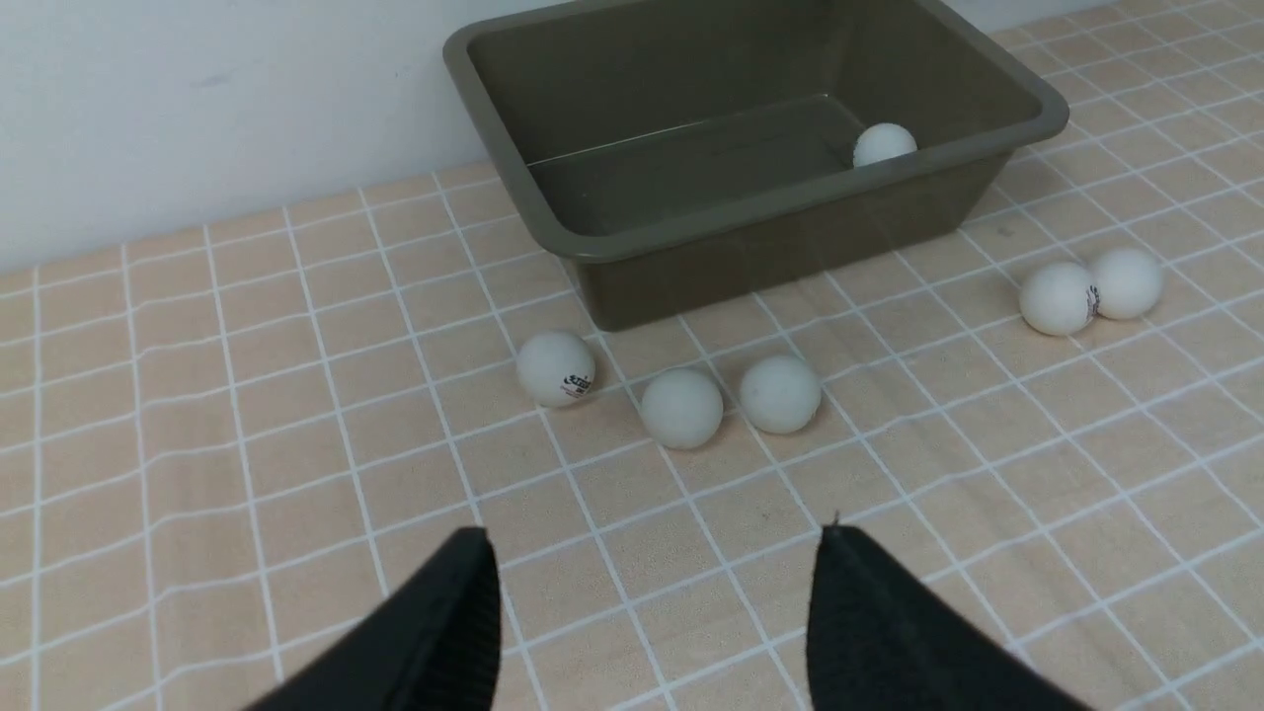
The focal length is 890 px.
1. How wide does the hand have to open to take the ball at (555, 356)?
3.9 centimetres
2. Compare the depth of the box at (673, 112) and the ball at (555, 356); which is closer to the camera?
The ball
